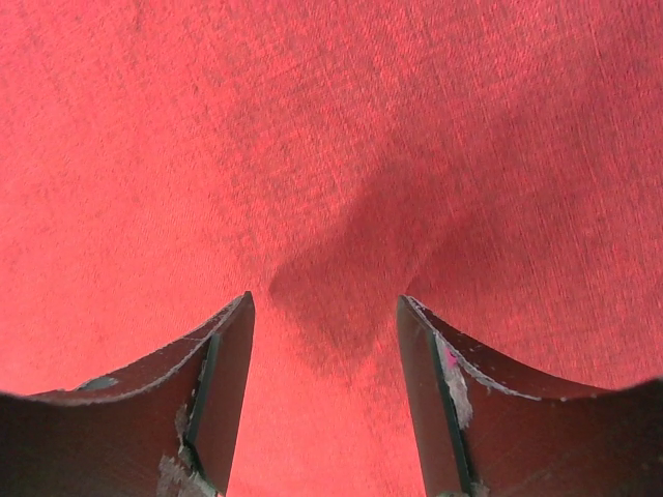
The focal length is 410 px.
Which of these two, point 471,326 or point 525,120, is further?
point 471,326

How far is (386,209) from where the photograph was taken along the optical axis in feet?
0.491

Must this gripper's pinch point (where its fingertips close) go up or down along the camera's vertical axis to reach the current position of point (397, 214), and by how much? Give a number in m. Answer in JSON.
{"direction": "up", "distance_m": 0.034}

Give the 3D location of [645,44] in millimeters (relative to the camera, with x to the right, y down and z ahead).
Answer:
(96, -63, 122)

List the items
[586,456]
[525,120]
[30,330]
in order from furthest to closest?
[30,330]
[525,120]
[586,456]

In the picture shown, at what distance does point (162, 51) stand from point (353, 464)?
189 mm

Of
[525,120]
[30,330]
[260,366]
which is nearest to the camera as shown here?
[525,120]

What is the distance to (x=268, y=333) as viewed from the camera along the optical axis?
17.3cm

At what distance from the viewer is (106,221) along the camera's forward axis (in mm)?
175

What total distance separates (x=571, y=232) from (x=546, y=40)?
2.49 inches

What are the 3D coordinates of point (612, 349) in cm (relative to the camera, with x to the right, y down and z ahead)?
(10.4, 3.7, 14.7)

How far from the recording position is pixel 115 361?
193mm

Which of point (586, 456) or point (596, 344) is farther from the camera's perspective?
point (596, 344)

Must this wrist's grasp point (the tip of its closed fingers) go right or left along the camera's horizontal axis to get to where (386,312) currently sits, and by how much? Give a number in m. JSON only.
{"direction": "right", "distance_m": 0.024}

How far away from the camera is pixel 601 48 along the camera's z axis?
0.124m

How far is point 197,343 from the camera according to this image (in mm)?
99

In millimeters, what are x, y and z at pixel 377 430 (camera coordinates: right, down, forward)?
(21, 78, 174)

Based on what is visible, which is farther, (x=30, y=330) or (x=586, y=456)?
(x=30, y=330)

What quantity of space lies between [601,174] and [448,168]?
1.95 inches

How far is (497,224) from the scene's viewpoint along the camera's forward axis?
143 millimetres

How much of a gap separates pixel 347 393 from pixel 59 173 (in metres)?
0.156

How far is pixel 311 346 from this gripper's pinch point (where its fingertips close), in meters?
0.030

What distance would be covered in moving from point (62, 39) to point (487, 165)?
16.9 centimetres

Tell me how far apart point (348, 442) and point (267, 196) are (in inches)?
4.47

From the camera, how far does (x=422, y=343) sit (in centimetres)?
11.2

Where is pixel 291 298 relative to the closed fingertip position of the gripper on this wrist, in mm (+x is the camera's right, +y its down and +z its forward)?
(-14, -1, 18)

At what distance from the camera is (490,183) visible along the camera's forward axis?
0.141m
